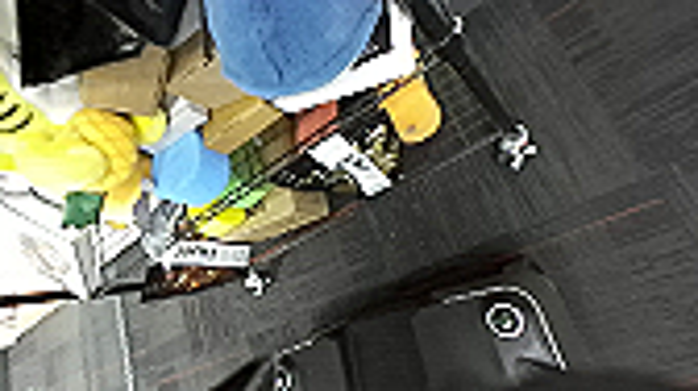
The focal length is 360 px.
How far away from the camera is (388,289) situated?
105.0 centimetres

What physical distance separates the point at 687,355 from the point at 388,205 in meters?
0.705

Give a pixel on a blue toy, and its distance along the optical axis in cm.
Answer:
(284, 43), 28.5 cm

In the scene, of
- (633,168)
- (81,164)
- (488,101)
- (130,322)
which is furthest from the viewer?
(130,322)

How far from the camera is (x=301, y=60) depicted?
11.54 inches

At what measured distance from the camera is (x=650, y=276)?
725mm

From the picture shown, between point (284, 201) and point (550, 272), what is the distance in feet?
2.053

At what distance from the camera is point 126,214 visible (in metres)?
0.580

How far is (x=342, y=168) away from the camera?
720mm

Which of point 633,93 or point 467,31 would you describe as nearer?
point 633,93

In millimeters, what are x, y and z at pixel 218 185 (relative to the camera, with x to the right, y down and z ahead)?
(-192, -22, 577)

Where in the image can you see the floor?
(583, 168)

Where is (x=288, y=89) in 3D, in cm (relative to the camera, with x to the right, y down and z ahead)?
(-4.3, -9.4, 31.3)

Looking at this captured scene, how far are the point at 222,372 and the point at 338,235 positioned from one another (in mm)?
748

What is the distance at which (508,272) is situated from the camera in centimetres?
74.9

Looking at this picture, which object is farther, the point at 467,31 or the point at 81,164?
the point at 467,31

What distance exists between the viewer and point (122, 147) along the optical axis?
47.1cm

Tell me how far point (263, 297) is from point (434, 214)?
0.703 metres

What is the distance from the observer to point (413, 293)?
96.2cm
